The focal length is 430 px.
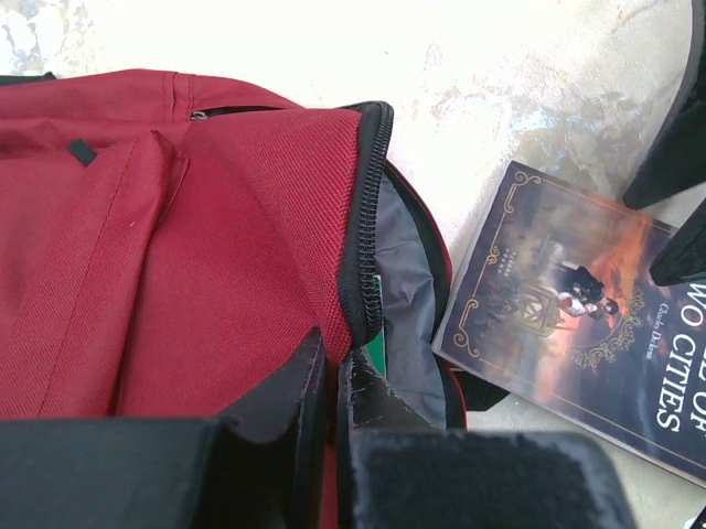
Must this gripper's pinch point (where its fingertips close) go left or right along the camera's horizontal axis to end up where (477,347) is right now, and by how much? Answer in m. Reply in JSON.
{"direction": "right", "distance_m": 0.075}

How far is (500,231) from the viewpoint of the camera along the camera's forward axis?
27.4 centimetres

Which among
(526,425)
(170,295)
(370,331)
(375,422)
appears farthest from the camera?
(526,425)

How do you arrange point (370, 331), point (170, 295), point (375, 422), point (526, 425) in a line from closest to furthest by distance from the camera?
point (375, 422)
point (370, 331)
point (170, 295)
point (526, 425)

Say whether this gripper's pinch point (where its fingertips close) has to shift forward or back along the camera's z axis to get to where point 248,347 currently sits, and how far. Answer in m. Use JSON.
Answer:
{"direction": "forward", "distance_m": 0.043}

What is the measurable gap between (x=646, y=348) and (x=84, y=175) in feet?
1.184

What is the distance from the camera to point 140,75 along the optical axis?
0.294 m

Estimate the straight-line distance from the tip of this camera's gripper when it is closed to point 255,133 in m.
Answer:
0.096

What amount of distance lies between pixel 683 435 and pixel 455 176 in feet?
0.687

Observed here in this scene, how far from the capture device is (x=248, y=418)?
0.074 meters

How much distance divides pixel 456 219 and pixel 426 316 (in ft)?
0.278

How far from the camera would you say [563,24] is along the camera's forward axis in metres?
0.323

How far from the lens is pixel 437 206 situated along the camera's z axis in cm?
30.7

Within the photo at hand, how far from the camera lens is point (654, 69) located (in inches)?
12.40

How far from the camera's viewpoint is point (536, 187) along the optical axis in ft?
0.930

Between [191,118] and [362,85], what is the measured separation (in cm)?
12.6

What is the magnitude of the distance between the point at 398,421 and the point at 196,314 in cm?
16.5

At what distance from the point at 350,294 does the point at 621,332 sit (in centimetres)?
20.9

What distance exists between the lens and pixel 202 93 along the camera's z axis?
297 mm

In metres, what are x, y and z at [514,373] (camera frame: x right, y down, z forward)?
(0.087, 0.059, 0.241)

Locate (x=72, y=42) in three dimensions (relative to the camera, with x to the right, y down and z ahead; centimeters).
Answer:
(-23.0, -18.0, 33.9)

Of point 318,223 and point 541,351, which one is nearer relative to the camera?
point 318,223

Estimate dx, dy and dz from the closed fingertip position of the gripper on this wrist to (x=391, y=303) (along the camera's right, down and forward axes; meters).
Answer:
(0.027, -0.003, 0.112)

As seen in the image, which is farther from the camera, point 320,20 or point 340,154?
point 320,20

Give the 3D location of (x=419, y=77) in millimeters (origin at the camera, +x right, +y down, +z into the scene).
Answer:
(45, -143, 322)

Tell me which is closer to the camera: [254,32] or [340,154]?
[340,154]

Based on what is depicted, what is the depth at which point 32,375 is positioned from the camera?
21.4 cm
